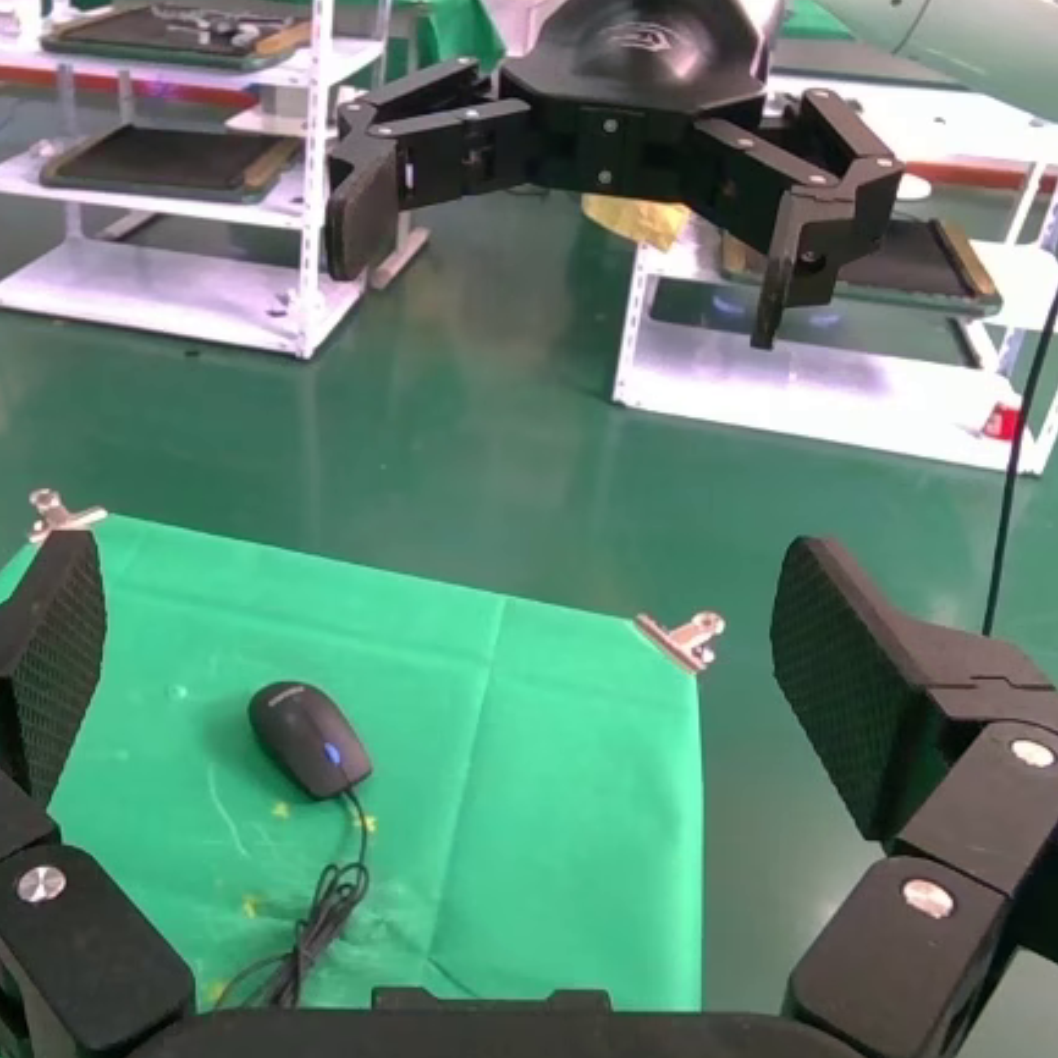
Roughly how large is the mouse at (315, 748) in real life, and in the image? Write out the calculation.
Actual span ≈ 9.2 cm
Opposite edges: (273, 684), (343, 790)
Span in pixels = sqrt((343 - 273)^2 + (790 - 684)^2) = 127 px
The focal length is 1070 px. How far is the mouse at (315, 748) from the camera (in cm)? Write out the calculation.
Depth = focal length * actual span / span in pixels = 1070 * 9.2 / 127 = 77.5 cm
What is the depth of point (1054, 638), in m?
1.922
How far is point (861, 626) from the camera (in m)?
0.131
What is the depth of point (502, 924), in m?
0.659
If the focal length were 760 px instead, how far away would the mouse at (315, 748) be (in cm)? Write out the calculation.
Depth = focal length * actual span / span in pixels = 760 * 9.2 / 127 = 55.1 cm
